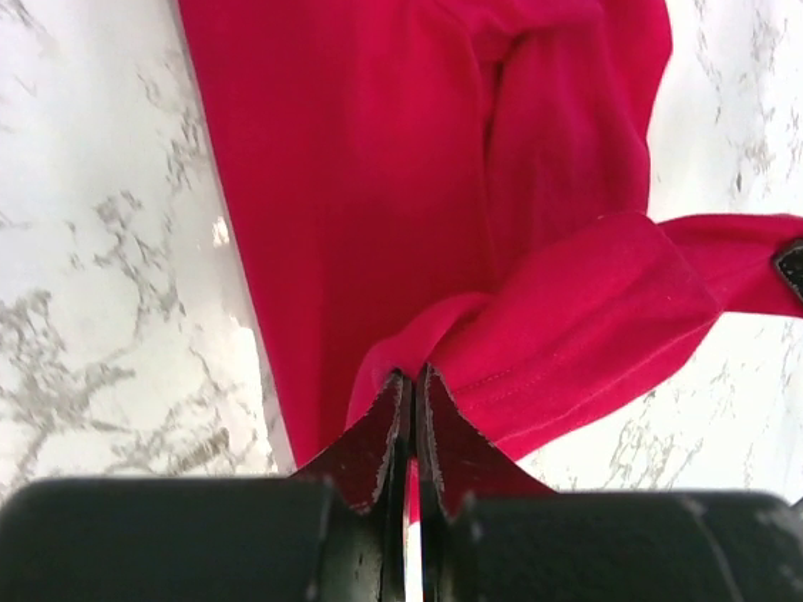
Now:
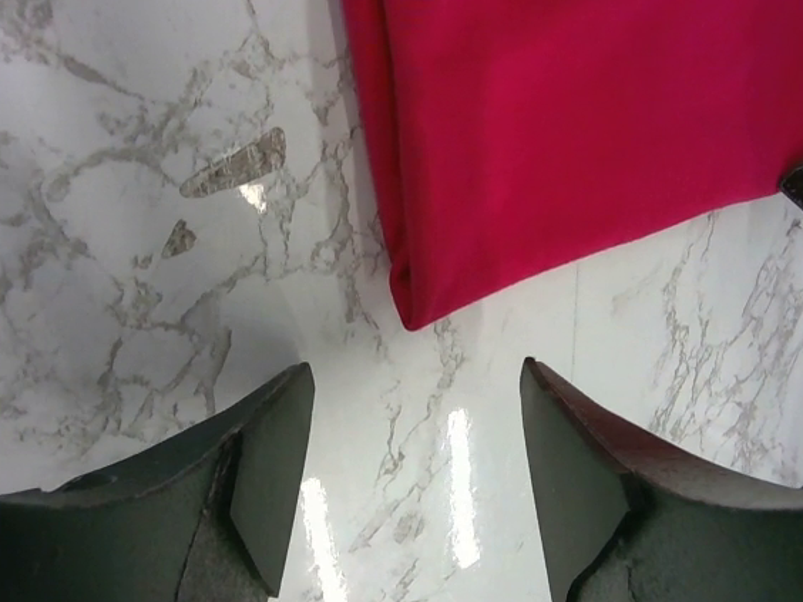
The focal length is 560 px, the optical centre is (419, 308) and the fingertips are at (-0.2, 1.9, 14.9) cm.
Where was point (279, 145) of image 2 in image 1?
[225, 437]
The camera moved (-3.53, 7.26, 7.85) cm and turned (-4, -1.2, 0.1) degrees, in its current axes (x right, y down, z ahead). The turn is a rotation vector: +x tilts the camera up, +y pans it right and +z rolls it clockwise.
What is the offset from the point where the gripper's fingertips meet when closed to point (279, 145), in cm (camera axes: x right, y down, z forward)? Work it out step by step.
Match in image 1: (225, 437)
Lens distortion: small
Without the rotation = (225, 437) rotated by (4, 1.2, -0.1) degrees = (241, 396)
Parallax in y = 396 − 145 = 251 px
Pixels from centre = 396 − 308 = 88 px
Depth = (focal length × move down − pixels from centre × move ahead) ÷ parallax = (560 × 7.26 − 88 × 7.85) ÷ 251 = (4065.6 − 690.8) ÷ 251 = 3374.8 ÷ 251 = 13.4 cm
Right of the camera = (x − centre x) × depth ÷ focal length = (279 − 419) × 13.4 ÷ 560 = -3.4 cm
Down from the camera = (y − centre y) × depth ÷ focal length = (145 − 308) × 13.4 ÷ 560 = -3.9 cm
From the fingertips = (right, down, depth) − fingertips = (-3.4, -3.9, 13.4) − (-0.2, 1.9, 14.9) = (-3.2, -5.8, -1.5) cm
Would closing now pinch that exact spot? no
